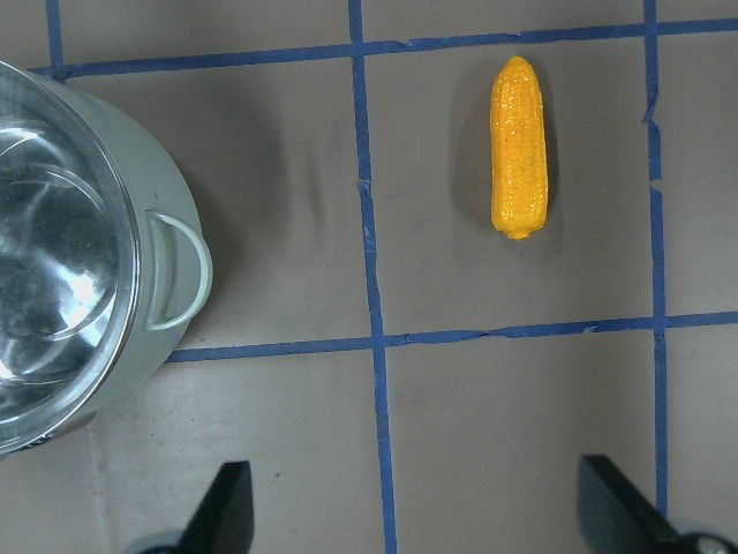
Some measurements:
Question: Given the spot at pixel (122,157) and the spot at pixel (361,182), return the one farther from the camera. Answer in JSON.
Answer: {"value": "spot at pixel (361,182)"}

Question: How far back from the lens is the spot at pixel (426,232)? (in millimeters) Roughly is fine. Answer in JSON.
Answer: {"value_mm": 437}

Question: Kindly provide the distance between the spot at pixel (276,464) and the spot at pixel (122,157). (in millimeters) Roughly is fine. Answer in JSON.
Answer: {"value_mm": 279}

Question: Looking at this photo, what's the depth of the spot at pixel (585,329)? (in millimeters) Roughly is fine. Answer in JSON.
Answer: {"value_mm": 445}

